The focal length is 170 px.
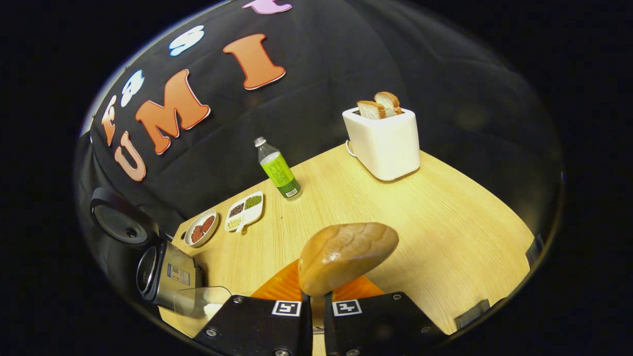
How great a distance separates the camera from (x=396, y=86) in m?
0.56

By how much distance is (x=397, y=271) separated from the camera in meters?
0.18

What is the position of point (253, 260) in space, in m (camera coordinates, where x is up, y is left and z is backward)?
(-0.213, 0.144, -0.312)

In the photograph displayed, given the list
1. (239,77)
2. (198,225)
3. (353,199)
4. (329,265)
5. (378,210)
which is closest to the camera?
(329,265)

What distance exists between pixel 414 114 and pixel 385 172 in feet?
0.51

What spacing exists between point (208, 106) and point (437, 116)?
921mm

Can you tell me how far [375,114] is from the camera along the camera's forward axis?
0.981 feet

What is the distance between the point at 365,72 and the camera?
51.1 cm

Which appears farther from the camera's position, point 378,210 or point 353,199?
point 353,199

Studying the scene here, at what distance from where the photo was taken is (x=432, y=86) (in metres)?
0.42

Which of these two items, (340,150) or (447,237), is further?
(340,150)

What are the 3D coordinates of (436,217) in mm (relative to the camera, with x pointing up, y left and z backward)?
(-76, -213, -226)

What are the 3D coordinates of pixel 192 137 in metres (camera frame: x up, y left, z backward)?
(0.196, 0.511, -0.513)

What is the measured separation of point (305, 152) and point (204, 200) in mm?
569

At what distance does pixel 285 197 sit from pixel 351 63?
0.62m

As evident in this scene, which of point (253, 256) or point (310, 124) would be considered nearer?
point (253, 256)

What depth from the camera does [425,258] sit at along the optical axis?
17.6 centimetres

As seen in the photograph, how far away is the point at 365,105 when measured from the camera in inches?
12.62

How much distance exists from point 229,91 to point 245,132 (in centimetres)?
20.0

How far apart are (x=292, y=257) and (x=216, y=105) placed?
2.049ft

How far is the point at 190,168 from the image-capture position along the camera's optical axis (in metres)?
0.58

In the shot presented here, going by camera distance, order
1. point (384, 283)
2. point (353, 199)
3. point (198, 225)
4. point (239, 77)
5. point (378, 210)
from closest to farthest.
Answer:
1. point (384, 283)
2. point (378, 210)
3. point (353, 199)
4. point (239, 77)
5. point (198, 225)

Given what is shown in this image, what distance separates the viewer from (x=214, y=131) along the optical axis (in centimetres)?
53.1
